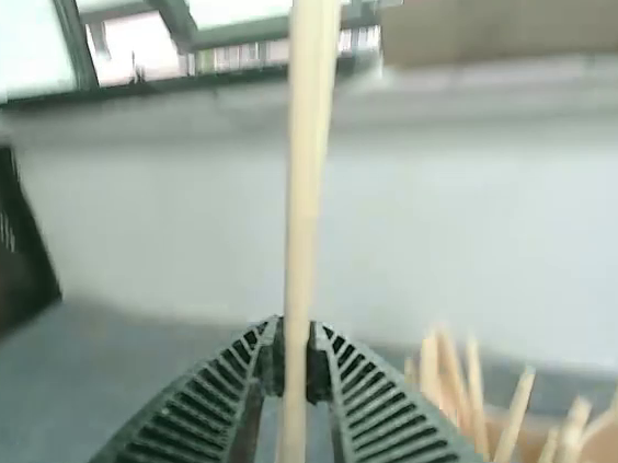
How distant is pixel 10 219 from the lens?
683 mm

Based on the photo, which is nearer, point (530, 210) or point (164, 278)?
point (530, 210)

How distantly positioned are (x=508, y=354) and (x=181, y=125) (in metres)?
0.390

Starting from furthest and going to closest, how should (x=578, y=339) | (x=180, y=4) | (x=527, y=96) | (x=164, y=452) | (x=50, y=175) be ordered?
(x=180, y=4)
(x=50, y=175)
(x=578, y=339)
(x=527, y=96)
(x=164, y=452)

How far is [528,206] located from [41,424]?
512mm

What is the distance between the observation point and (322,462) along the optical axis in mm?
395

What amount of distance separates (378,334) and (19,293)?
51.3cm

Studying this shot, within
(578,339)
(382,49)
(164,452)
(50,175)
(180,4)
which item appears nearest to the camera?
(164,452)

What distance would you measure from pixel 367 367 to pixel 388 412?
17mm

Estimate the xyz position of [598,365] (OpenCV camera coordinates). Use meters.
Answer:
(0.261, 0.120, 0.435)

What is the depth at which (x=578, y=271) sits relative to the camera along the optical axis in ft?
1.349

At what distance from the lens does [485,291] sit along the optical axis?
1.500 ft

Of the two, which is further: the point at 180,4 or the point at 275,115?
the point at 180,4

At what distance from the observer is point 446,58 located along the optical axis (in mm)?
362

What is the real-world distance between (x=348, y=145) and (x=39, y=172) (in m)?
0.446

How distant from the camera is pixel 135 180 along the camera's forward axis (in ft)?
1.961

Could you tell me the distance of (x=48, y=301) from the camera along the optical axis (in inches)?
29.22

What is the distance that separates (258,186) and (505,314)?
27.7 centimetres

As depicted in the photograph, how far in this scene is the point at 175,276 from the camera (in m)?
0.637

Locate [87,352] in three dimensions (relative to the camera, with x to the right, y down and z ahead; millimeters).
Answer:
(-273, 150, 623)

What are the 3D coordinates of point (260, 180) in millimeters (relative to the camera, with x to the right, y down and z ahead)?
(-51, -54, 517)

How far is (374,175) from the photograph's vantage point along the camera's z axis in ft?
1.509

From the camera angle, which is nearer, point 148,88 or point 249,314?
point 148,88
